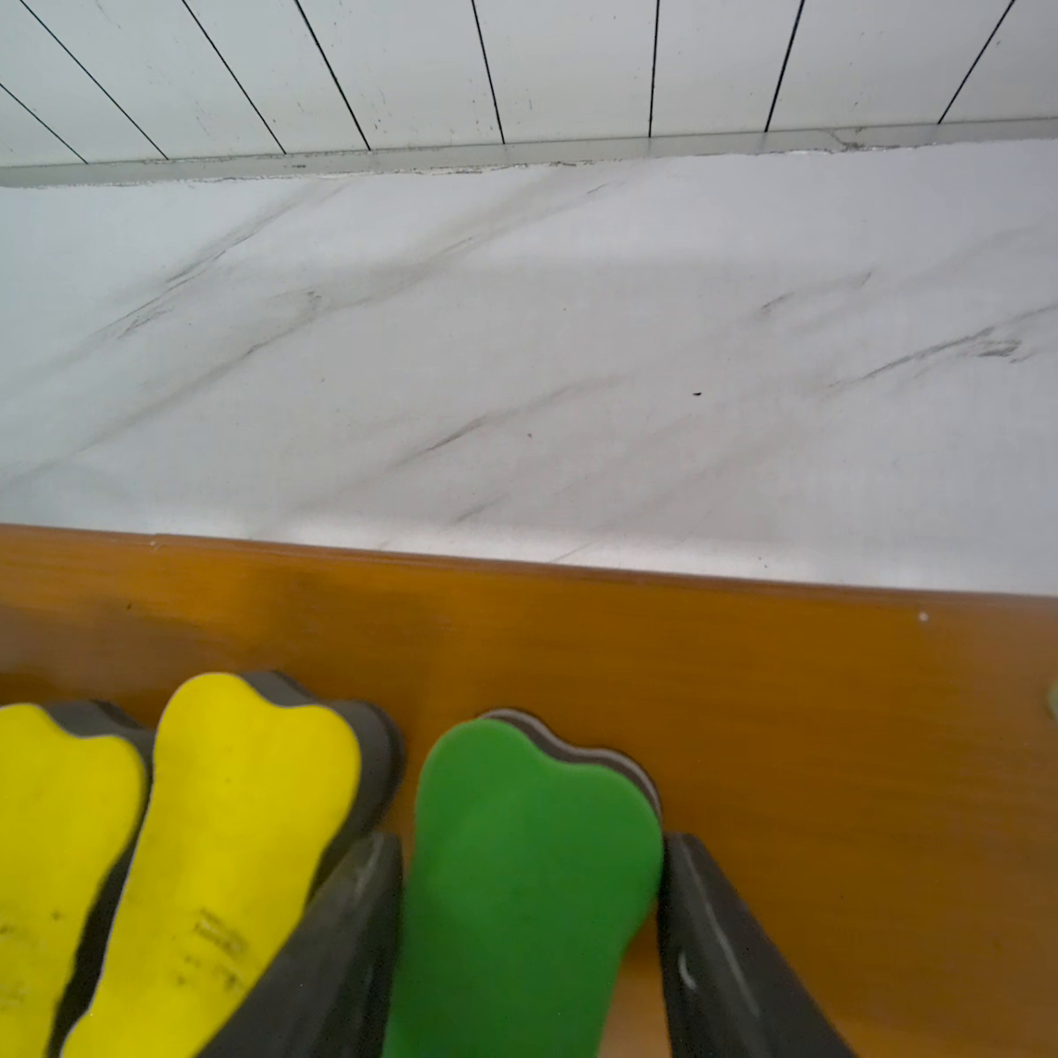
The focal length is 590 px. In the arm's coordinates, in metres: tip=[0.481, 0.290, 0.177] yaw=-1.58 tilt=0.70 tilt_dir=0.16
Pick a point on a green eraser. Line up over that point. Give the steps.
Green eraser: pixel (542, 920)
Spot straight below the gripper: (531, 868)
Error right in the picture ≈ 0.003 m
Error up in the picture ≈ -0.001 m
Picture right, in the arm's axes = (cos(yaw), sin(yaw)) = (cos(-1.58), sin(-1.58)) = (-0.009, -1.000)
Picture up, in the arm's axes = (-sin(yaw), cos(yaw)) = (1.000, -0.009)
Move = error right × picture right + error up × picture up = 0.003 × (-0.009, -1.000) + (-0.001) × (1.000, -0.009) = (-0.001, -0.003) m
New position = tip + move = (0.481, 0.290) + (-0.001, -0.003) = (0.480, 0.287) m
Length of the move = √((-0.001)² + (-0.003)²) = 0.003 m
Already lined up (within 0.02 m)? 0.003 < 0.02, so yes
